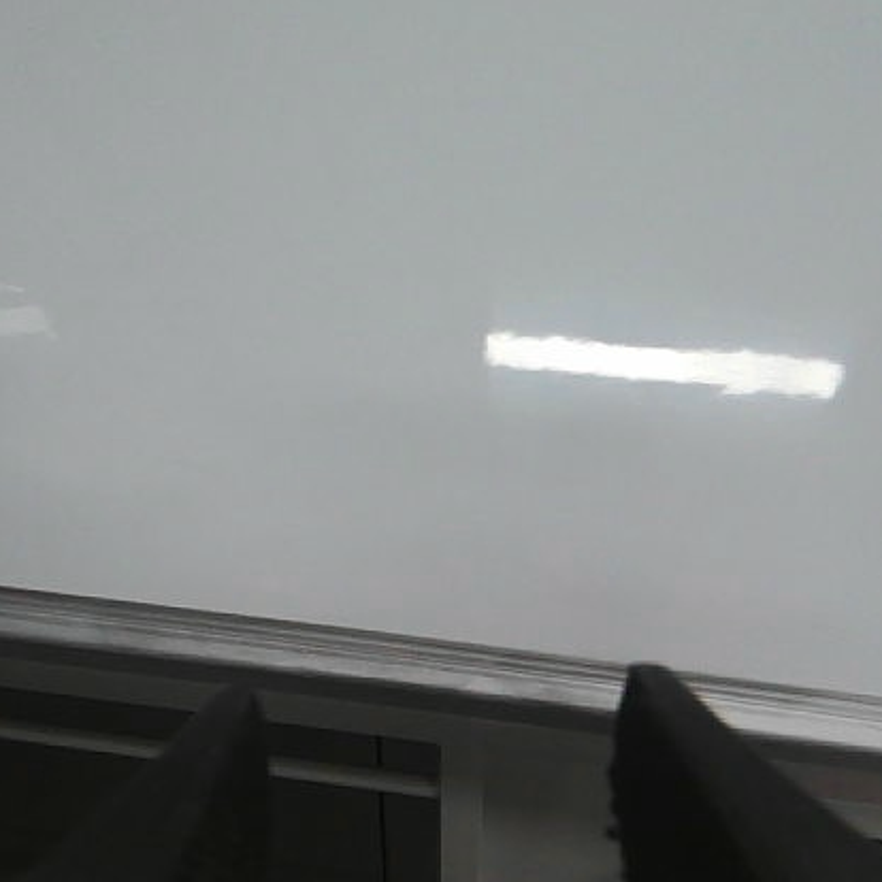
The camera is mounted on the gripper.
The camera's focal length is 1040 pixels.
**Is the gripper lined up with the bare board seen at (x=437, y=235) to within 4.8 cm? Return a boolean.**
true

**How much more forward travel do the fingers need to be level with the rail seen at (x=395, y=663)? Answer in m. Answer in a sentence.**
Measured along the approach axis, the fingertips are short of the rail seen at (x=395, y=663) by 0.230 m.

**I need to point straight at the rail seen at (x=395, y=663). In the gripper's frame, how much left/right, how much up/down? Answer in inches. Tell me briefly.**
Shift 0.6 in to the left and 5.0 in down.

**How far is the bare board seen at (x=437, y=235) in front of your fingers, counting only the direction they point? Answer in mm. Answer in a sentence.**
In the pointing direction, the distance still to close between the jaws and the bare board seen at (x=437, y=235) is 266 mm.

